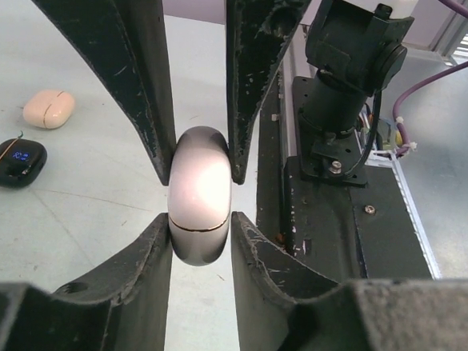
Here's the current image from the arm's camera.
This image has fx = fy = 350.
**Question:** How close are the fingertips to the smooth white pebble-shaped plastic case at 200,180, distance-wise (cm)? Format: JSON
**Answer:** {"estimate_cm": 3.2}

